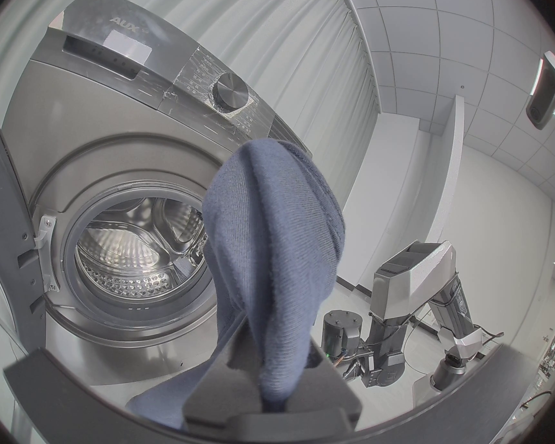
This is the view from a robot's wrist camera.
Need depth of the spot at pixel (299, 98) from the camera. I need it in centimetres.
Roughly 101.0 centimetres.
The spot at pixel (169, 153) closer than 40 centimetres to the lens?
Yes.
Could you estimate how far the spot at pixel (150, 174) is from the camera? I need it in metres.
I'd estimate 0.200 metres.
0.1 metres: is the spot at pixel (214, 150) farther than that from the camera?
Yes.
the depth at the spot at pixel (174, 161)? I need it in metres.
Maybe 0.218 metres.
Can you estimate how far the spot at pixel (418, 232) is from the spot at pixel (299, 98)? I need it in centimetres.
About 233.7 centimetres, straight-line.
